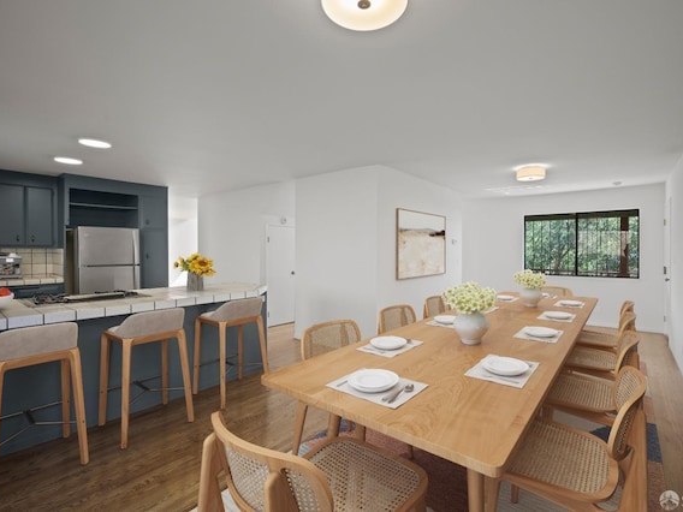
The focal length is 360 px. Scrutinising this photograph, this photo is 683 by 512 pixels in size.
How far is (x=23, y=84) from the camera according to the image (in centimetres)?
230

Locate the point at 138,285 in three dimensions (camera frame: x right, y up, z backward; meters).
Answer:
(-3.10, -0.45, -5.70)

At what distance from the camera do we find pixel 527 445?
1.44m

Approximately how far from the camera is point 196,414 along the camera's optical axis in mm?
2872

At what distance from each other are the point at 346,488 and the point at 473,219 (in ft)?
22.6

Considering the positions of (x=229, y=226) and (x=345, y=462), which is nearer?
(x=345, y=462)

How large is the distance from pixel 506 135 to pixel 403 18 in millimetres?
1975

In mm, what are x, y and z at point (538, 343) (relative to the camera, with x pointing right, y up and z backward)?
(1114, -492, -2000)

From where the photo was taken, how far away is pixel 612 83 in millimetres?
2143

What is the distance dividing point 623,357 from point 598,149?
2742 mm

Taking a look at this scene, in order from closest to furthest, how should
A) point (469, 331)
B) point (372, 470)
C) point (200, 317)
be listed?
1. point (372, 470)
2. point (469, 331)
3. point (200, 317)

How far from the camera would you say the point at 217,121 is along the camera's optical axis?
115 inches

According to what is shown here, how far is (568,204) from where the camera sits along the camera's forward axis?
6262 mm

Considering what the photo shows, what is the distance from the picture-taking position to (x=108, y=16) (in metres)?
1.62

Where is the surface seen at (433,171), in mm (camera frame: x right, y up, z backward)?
(1212, 1111, -4688)

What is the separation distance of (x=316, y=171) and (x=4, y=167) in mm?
3866

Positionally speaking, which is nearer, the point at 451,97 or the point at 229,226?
the point at 451,97

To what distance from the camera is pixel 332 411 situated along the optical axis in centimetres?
127

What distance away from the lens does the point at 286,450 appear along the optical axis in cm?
229

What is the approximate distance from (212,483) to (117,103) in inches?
102

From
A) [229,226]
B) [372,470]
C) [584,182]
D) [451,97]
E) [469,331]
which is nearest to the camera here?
[372,470]

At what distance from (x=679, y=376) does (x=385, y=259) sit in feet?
10.6

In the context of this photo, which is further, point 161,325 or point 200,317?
point 200,317
